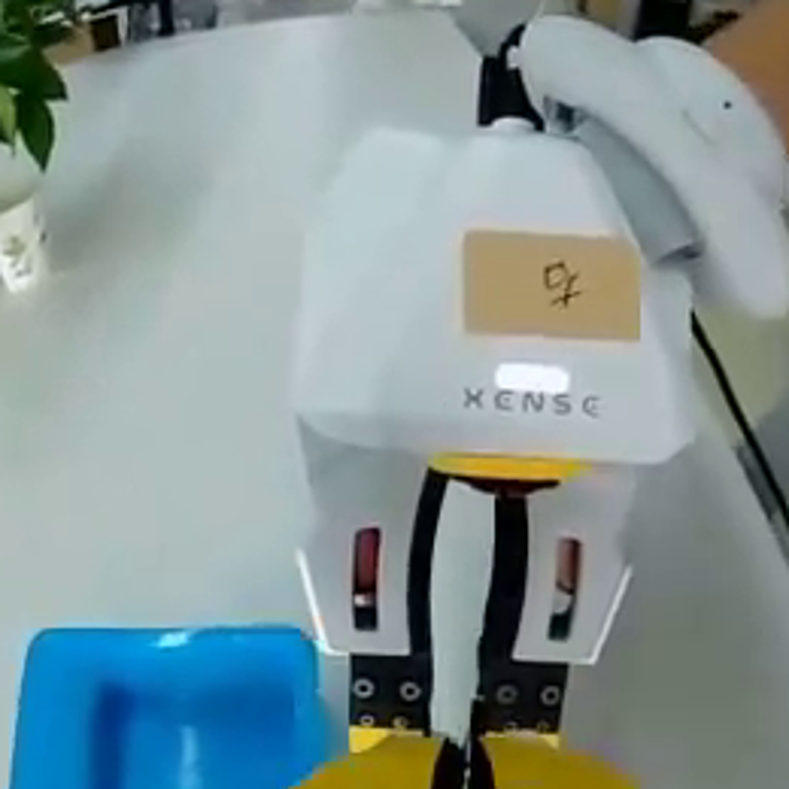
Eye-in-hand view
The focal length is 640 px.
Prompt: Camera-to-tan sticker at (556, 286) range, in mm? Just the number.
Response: 85

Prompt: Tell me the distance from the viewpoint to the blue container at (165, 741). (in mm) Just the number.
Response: 235

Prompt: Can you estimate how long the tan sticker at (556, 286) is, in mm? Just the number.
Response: 25

